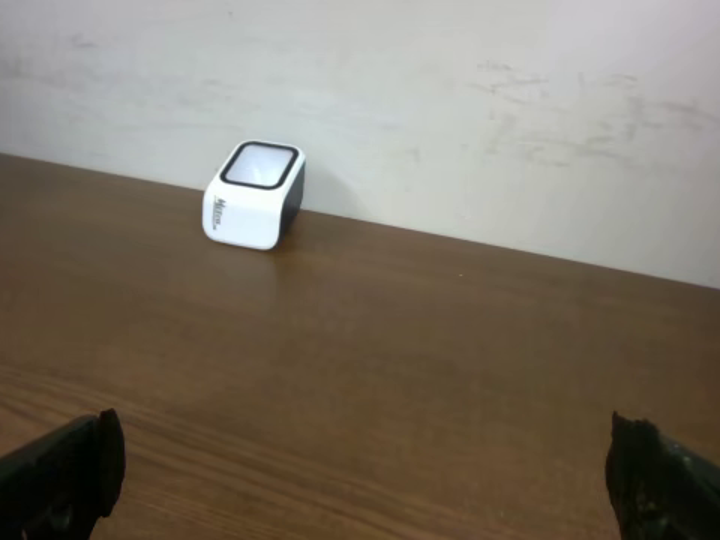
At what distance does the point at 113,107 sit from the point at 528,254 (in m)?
0.592

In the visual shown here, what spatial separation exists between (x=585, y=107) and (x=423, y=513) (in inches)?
18.05

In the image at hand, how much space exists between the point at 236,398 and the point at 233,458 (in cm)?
5.3

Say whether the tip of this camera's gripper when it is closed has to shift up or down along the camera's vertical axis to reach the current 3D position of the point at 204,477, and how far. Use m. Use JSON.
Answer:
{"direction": "down", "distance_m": 0.087}

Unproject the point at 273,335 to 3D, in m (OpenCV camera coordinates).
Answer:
(-0.073, 0.055, 0.411)

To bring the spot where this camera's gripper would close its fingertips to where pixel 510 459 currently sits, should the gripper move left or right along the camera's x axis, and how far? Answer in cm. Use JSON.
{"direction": "right", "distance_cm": 10.1}

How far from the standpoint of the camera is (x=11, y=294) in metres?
0.421

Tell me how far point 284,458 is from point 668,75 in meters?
0.525

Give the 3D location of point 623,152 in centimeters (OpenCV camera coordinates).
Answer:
(29.4, -13.2, 54.4)

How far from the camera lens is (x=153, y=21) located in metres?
0.599

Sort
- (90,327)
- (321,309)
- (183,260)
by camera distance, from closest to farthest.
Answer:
(90,327) → (321,309) → (183,260)

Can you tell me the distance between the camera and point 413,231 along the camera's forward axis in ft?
2.076

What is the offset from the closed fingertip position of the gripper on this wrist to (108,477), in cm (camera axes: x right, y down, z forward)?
(-4.6, 0.5, -0.3)

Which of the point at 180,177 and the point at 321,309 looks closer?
the point at 321,309

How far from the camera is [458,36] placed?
1.743 ft

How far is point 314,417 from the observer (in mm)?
335

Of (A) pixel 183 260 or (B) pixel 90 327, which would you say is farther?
(A) pixel 183 260

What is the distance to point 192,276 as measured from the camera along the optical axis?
481 mm

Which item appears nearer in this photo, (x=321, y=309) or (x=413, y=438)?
(x=413, y=438)

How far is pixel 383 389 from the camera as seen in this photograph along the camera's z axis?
367 mm

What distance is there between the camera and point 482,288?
523 millimetres

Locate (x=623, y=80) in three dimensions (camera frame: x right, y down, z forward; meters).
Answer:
(0.278, -0.201, 0.514)

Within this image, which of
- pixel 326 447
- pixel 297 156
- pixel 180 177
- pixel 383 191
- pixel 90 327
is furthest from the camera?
pixel 180 177

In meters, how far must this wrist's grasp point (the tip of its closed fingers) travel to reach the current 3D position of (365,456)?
0.231

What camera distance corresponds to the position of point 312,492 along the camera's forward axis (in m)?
0.282

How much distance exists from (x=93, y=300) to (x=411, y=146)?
387mm

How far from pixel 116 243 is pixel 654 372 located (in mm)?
544
